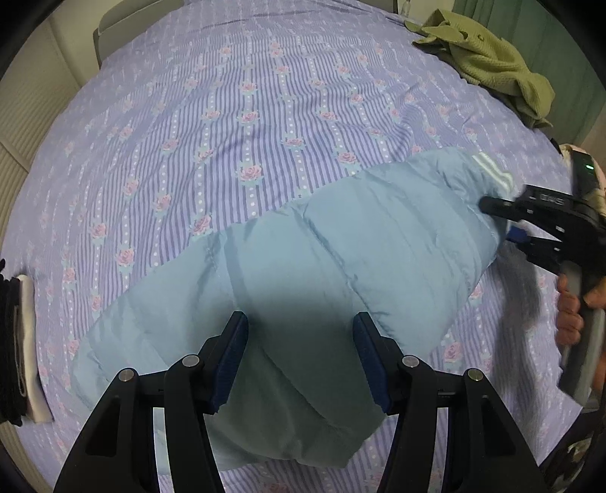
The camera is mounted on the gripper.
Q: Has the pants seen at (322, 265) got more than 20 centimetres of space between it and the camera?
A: No
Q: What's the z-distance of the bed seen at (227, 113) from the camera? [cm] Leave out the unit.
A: 24.5
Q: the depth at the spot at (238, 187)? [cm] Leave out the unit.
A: 20.9
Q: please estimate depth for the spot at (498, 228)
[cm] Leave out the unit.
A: 14.7
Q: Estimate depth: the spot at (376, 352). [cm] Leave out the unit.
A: 8.3
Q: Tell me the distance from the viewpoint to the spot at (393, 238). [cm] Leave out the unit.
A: 13.3
